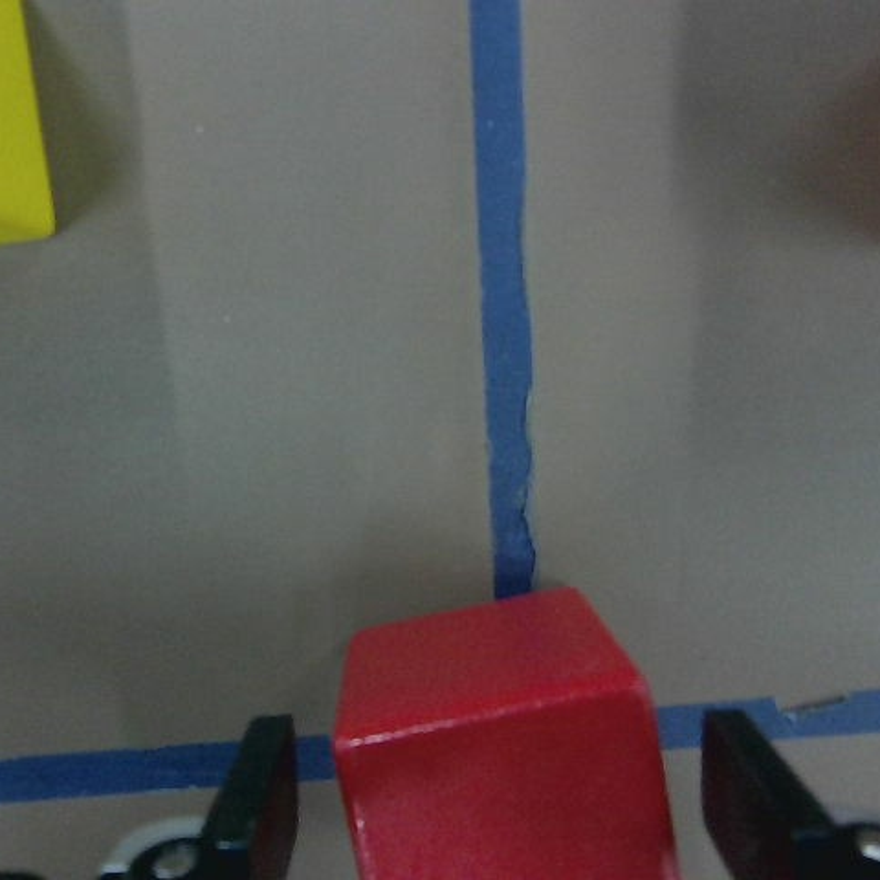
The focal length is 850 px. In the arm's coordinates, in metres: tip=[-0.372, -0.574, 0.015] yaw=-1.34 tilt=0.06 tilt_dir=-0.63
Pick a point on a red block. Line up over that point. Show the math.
Red block: at (499, 741)
Spot straight below the gripper: (494, 748)
Error right in the image ≈ -0.003 m
Error up in the image ≈ 0.014 m
Image right, in the arm's axes = (cos(yaw), sin(yaw)) = (cos(-1.34), sin(-1.34)) = (0.229, -0.973)
Image up, in the arm's axes = (-sin(yaw), cos(yaw)) = (0.973, 0.229)
Move = error right * image right + error up * image up = -0.003 * (0.229, -0.973) + 0.014 * (0.973, 0.229) = (0.013, 0.006) m
Goal = tip + move = (-0.372, -0.574) + (0.013, 0.006) = (-0.359, -0.568) m
Distance to move = sqrt(0.013^2 + 0.006^2) = 0.014 m
Lined up before the move (within 0.02 m)? 0.014 < 0.02, so yes
